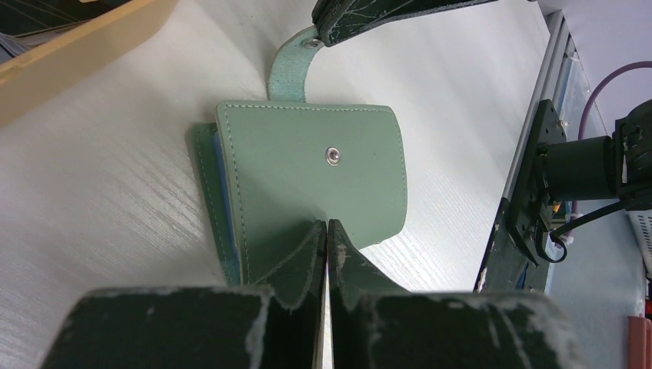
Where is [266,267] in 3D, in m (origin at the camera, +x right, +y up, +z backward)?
(-0.026, -0.033, -0.133)

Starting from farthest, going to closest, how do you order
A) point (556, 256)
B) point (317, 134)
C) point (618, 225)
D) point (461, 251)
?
point (618, 225) → point (556, 256) → point (461, 251) → point (317, 134)

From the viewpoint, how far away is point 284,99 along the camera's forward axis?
6.46 inches

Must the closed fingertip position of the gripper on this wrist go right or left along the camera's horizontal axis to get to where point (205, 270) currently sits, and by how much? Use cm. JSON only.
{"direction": "left", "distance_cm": 4.9}

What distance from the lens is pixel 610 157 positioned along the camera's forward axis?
30.1 cm

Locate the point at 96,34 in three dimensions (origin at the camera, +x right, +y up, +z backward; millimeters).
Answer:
(-61, 39, -86)

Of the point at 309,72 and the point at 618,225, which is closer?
the point at 309,72

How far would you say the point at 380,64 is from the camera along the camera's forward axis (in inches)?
8.62

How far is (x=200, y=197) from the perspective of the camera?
0.137 metres

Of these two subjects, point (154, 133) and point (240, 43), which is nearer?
point (154, 133)

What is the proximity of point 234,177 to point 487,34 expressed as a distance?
313 millimetres

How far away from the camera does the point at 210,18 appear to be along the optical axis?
14.7cm

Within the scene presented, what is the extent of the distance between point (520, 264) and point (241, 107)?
305 millimetres

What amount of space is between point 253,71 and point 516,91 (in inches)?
12.46

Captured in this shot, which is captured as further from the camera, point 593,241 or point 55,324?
point 593,241

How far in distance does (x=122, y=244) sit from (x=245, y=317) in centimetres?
10.9

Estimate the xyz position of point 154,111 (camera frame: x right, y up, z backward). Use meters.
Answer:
(-0.069, 0.029, -0.129)

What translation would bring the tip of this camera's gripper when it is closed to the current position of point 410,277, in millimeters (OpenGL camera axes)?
(54, -41, -68)

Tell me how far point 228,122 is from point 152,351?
10.8 cm

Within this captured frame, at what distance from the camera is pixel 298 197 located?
0.145 m

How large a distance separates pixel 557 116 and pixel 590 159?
0.122m

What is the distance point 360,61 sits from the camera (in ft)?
0.679

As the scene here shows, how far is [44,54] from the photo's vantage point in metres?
0.076

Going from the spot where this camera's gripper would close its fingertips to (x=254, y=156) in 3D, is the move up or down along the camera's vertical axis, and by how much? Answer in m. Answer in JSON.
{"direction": "up", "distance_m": 0.030}

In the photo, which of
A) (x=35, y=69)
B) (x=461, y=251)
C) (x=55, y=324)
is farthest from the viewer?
(x=461, y=251)

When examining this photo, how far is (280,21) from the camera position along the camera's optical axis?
0.171 meters

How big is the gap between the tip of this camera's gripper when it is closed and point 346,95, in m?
0.086
